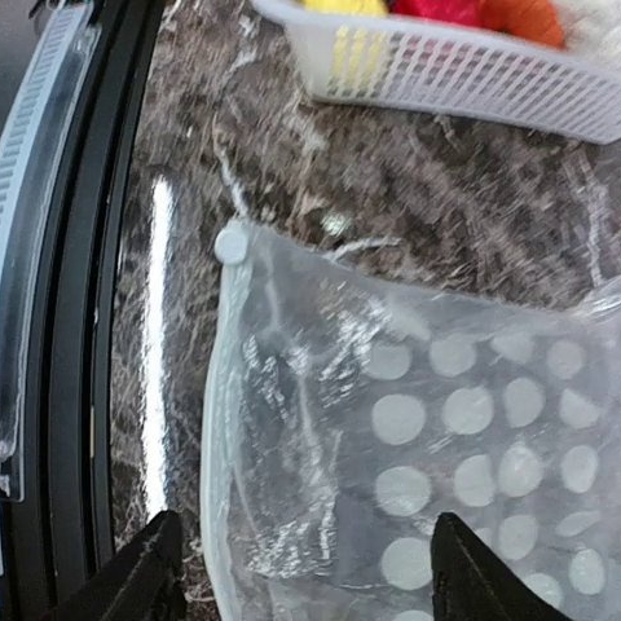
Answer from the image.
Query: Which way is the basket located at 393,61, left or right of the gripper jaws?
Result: Right.
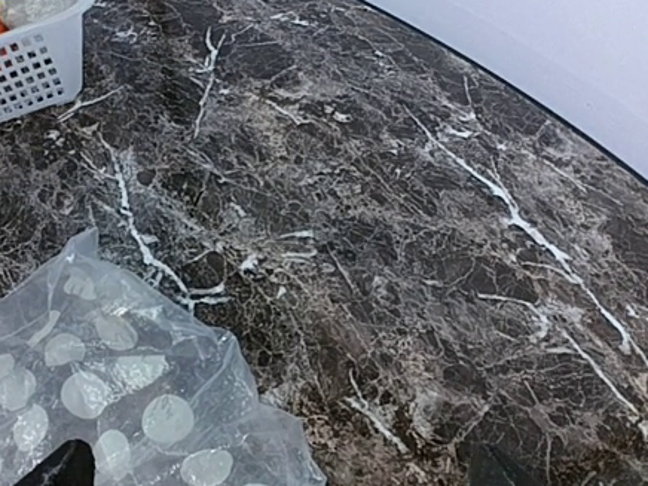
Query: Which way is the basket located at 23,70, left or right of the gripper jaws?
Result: Left.
